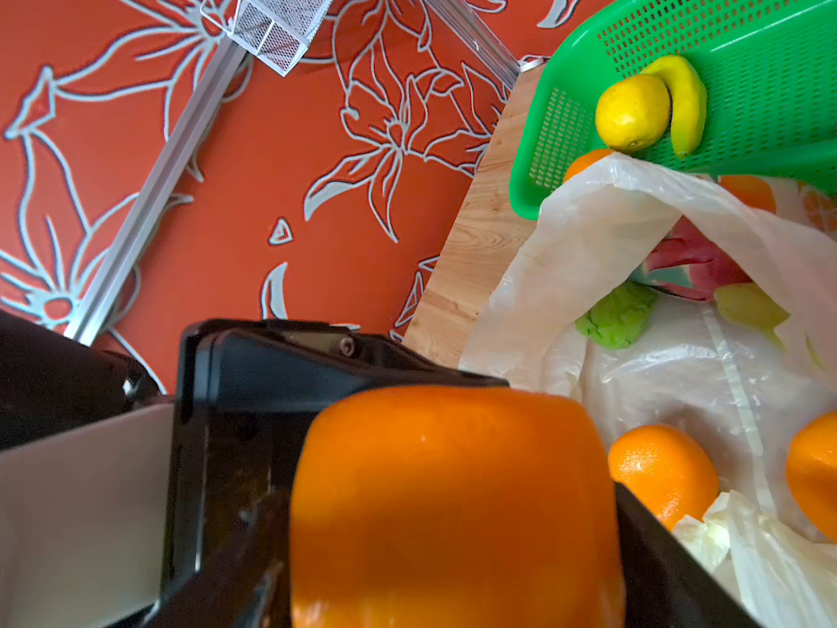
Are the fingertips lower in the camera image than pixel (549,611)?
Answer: No.
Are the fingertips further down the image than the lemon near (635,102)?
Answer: Yes.
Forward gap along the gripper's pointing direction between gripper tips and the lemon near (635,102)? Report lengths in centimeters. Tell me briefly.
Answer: 39.1 cm in the pointing direction.
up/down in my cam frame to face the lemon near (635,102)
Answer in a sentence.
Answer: It's up.
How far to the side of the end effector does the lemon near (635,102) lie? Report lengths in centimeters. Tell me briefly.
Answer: Roughly 20.2 cm right.
